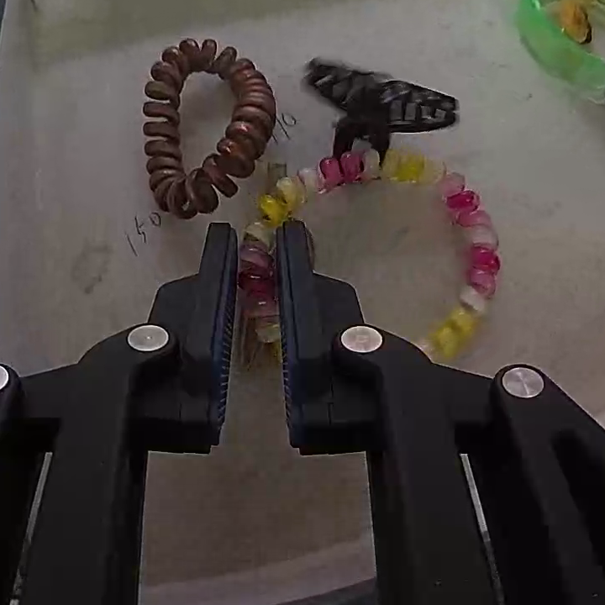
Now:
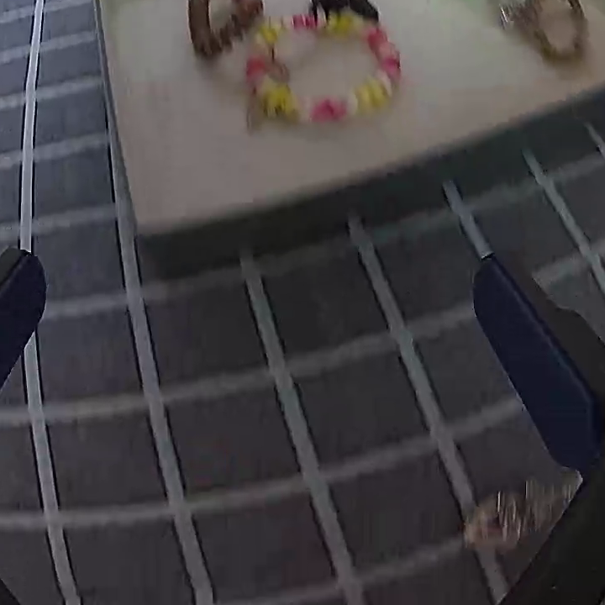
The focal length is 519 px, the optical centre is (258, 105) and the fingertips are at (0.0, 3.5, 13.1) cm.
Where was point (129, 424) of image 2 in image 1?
out of view
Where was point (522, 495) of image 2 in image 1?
out of view
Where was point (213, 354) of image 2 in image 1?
out of view
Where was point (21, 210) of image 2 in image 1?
out of view
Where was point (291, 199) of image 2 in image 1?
[328, 585]
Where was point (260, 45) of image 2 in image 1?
[261, 235]
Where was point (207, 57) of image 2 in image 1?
[170, 214]
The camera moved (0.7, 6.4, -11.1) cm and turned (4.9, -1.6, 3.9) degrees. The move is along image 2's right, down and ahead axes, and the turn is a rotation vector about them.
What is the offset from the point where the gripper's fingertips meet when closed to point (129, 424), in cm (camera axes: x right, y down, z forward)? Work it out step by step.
In image 1: out of view, so can't triangulate
Estimated depth ≈ 14.3 cm
Right of the camera ≈ -4.2 cm
Down from the camera ≈ 10.5 cm
From the fingertips = (right, down, depth) − fingertips = (-4.2, 10.5, 14.3) − (0.0, 3.5, 13.1) = (-4.2, 7.0, 1.2) cm
Is that point where the fingertips would close? no
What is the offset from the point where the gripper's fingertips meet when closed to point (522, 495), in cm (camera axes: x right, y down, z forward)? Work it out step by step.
In image 1: out of view, so can't triangulate
Estimated depth ≈ 11.4 cm
Right of the camera ≈ 8.4 cm
Down from the camera ≈ 12.4 cm
From the fingertips = (right, down, depth) − fingertips = (8.4, 12.4, 11.4) − (0.0, 3.5, 13.1) = (8.4, 8.9, -1.7) cm
Is that point where the fingertips would close? no
